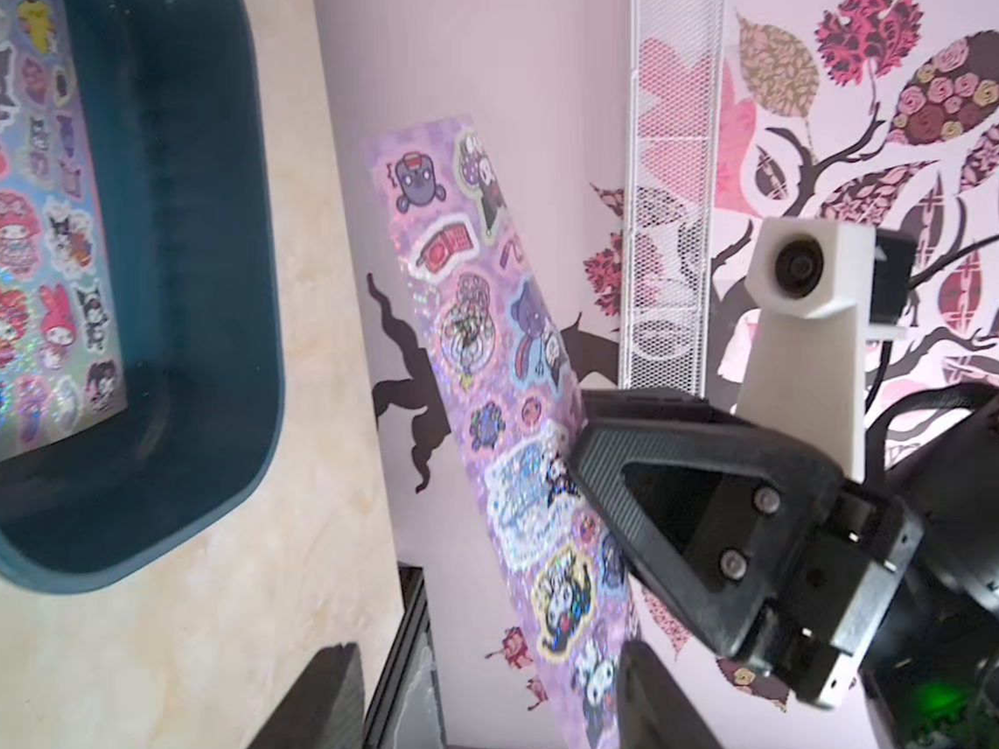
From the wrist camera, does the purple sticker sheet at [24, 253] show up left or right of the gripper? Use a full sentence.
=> To grasp the purple sticker sheet at [24, 253], the jaws have to slide left.
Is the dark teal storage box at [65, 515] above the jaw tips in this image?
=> Yes.
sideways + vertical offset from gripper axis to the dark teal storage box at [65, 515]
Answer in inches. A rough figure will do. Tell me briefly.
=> The gripper should go 6 in left and 3 in down.
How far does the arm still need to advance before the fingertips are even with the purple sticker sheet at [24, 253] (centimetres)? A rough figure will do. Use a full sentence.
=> The approach depth from the fingertips to the purple sticker sheet at [24, 253] is about 15 cm.
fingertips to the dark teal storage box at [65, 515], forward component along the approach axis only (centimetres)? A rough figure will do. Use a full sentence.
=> The remaining forward travel before the fingers are even with the dark teal storage box at [65, 515] is 11 cm.
